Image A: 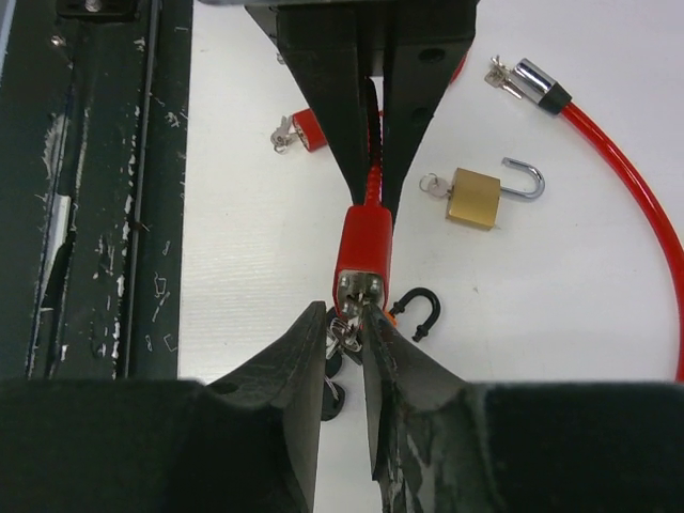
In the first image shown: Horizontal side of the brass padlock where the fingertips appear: left
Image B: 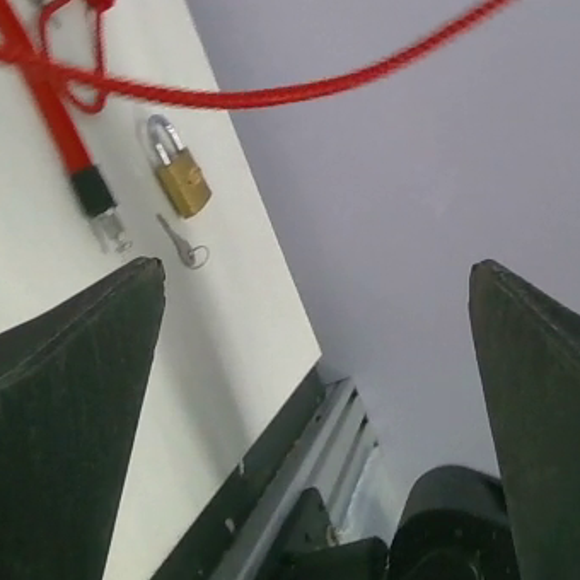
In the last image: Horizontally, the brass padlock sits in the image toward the left.
